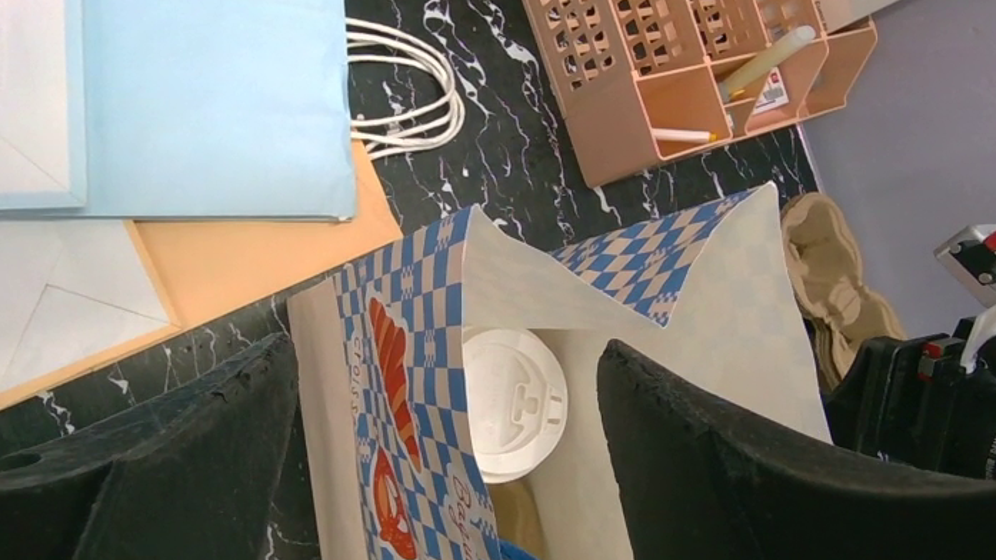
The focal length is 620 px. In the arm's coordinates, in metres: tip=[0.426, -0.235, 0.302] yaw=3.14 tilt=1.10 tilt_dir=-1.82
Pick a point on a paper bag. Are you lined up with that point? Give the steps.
Paper bag: at (673, 285)
Where the gripper would land if lowered straight down: (262, 368)
Gap right in the image ≈ 0.090 m
Gap up in the image ≈ 0.024 m
Image right, in the arm's axes = (cos(yaw), sin(yaw)) = (cos(3.14), sin(3.14)) = (-1.000, 0.002)
Image up, in the arm's axes = (-sin(yaw), cos(yaw)) = (-0.002, -1.000)
Move = gap right · image right + gap up · image up = 0.090 · (-1.000, 0.002) + 0.024 · (-0.002, -1.000) = (-0.090, -0.024) m
Target = tip + move = (0.426, -0.235) + (-0.090, -0.024) = (0.336, -0.259) m
Distance to move = √((-0.090)² + (-0.024)²) = 0.093 m
Lined up (within 0.02 m)? 0.093 ≥ 0.02, so no
